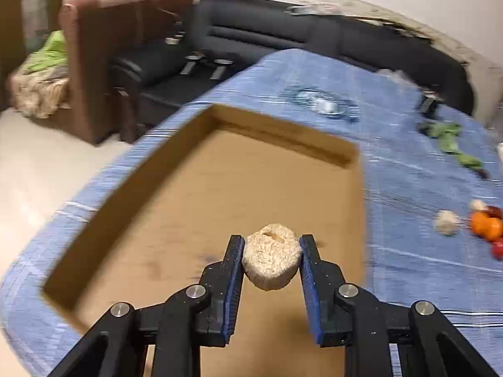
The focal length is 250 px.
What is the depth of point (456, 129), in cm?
50.4
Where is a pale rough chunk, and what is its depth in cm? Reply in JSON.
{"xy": [272, 262], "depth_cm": 10.1}
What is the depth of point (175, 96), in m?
1.105
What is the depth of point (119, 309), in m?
0.062
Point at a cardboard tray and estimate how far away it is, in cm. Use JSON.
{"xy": [282, 140], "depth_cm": 33.0}
